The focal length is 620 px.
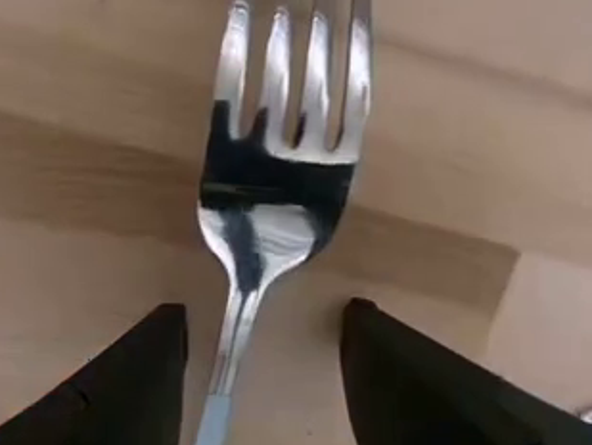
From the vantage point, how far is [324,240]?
0.310 ft

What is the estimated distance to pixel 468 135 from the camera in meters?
0.103

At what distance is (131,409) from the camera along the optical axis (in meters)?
0.065

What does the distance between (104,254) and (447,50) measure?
2.46 inches

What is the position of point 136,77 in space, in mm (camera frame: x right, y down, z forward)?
(-24, -22, 92)

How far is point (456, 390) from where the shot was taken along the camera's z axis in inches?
2.97

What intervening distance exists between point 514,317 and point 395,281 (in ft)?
0.074

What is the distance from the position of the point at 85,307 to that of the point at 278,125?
4.4cm

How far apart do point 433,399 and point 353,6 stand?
55mm

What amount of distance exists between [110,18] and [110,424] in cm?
5.9

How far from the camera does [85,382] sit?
7.0 cm

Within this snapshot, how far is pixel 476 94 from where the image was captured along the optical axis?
0.333 feet

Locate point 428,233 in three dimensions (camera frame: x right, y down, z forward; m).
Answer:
(0.021, 0.002, 0.106)

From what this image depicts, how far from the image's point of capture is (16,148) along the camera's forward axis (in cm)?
9.1

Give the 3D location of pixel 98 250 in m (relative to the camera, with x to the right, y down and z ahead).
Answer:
(-0.032, 0.005, 0.097)

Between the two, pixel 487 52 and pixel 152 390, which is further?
pixel 487 52

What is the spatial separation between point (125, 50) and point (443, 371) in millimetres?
63

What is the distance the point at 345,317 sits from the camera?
0.105 m

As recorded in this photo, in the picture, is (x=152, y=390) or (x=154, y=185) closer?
(x=152, y=390)

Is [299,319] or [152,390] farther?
[299,319]

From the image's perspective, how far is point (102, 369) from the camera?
0.244ft
